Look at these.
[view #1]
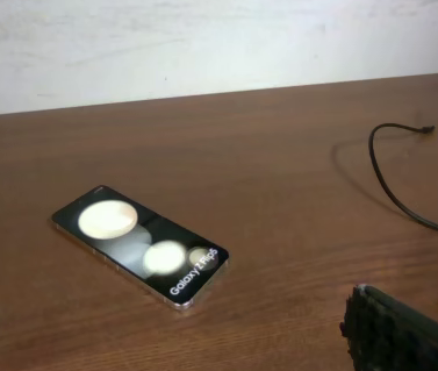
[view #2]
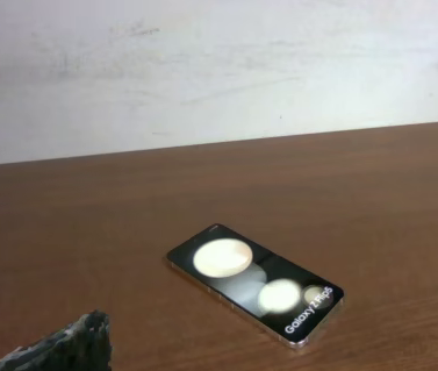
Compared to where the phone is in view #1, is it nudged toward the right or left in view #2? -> Right.
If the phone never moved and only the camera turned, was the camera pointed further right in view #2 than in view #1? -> No.
